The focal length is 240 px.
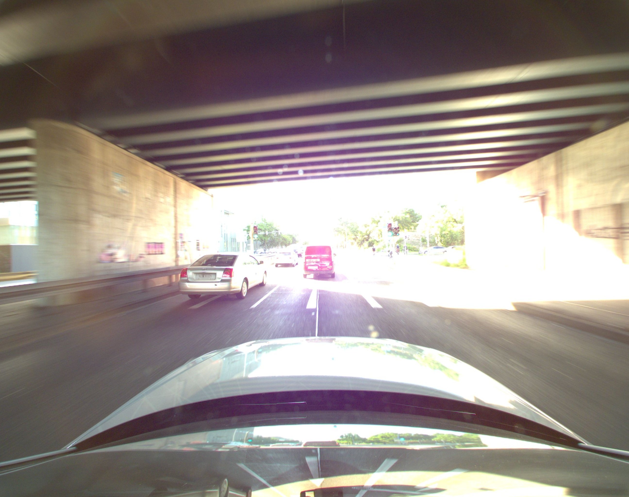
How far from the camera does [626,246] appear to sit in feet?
21.2

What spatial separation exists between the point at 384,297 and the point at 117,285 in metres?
8.32

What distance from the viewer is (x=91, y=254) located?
21.6ft

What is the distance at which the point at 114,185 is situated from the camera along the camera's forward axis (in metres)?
7.41

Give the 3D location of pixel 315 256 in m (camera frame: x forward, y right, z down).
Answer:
(11.98, -0.17, 0.49)

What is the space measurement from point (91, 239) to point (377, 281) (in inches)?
395

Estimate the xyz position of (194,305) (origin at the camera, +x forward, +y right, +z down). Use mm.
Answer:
(6464, -3425, 1588)

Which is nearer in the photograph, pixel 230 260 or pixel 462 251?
pixel 230 260

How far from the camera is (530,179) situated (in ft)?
30.8

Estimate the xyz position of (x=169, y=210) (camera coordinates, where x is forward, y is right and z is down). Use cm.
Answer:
(1014, -641, -155)

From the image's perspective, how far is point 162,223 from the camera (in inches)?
379

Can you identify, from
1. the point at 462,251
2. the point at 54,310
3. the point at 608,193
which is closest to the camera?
the point at 54,310

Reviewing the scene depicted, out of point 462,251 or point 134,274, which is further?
point 462,251

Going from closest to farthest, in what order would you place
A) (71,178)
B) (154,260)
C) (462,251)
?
(71,178), (154,260), (462,251)

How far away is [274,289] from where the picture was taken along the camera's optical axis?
9050mm

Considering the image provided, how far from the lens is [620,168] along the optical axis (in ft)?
21.6

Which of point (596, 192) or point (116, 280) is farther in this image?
point (596, 192)

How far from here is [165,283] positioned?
965cm

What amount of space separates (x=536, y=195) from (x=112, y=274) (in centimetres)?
1449

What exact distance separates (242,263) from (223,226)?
5947 centimetres

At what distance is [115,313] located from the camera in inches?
225

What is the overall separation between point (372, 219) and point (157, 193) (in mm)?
73467

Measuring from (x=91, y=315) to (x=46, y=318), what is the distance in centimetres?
71
